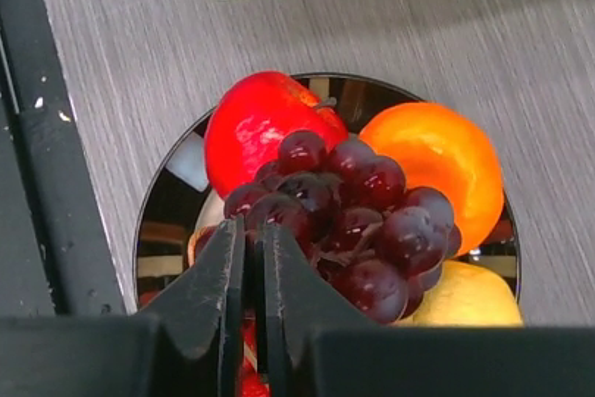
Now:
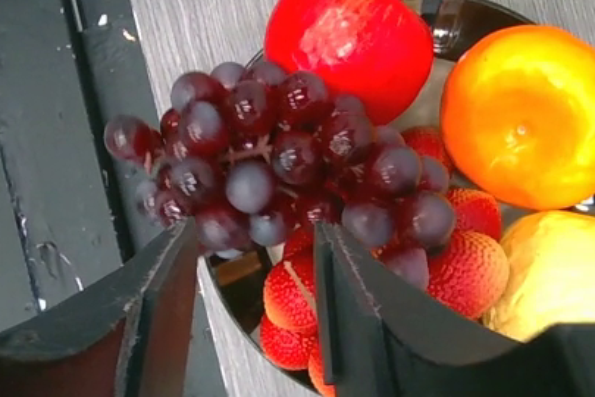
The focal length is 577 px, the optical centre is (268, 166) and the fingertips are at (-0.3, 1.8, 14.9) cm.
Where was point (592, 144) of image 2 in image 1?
[473, 201]
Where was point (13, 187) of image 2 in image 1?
out of view
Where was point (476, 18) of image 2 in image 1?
[375, 96]
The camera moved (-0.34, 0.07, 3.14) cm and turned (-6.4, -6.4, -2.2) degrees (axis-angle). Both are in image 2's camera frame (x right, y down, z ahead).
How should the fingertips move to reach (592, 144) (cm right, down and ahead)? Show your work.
Same point in image 1: (473, 201)
Lens distortion: small
With the camera's turn undone = (473, 201) rotated by (6.4, 6.4, 2.2) degrees = (548, 146)
Parallax in x = 548 - 592 = -44 px
Pixels from centre = 548 - 268 = 280 px
Depth = (focal length * move right - pixels from centre * move ahead) / parallax = (577 * (-0.34) - 280 * 3.14) / (-44) = (-196.18 - 879.2) / (-44) = -1075.38 / (-44) = 24.4 cm
Right of the camera = (x - centre x) * depth / focal length = (592 - 268) * 24.4 / 577 = 13.7 cm
Down from the camera = (y - centre y) * depth / focal length = (144 - 166) * 24.4 / 577 = -0.9 cm
Offset = (right, down, depth) - fingertips = (13.7, -0.9, 24.4) - (-0.3, 1.8, 14.9) = (14.0, -2.7, 9.5) cm
Between the fingers? no
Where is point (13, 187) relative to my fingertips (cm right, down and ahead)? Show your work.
Same point in image 1: out of view, so can't triangulate
Estimated depth ~ 35.4 cm
Right of the camera = (x - centre x) * depth / focal length = (13 - 268) * 35.4 / 577 = -15.6 cm
Down from the camera = (y - centre y) * depth / focal length = (187 - 166) * 35.4 / 577 = 1.3 cm
Offset = (right, down, depth) - fingertips = (-15.6, 1.3, 35.4) - (-0.3, 1.8, 14.9) = (-15.3, -0.5, 20.5) cm
Between the fingers? no
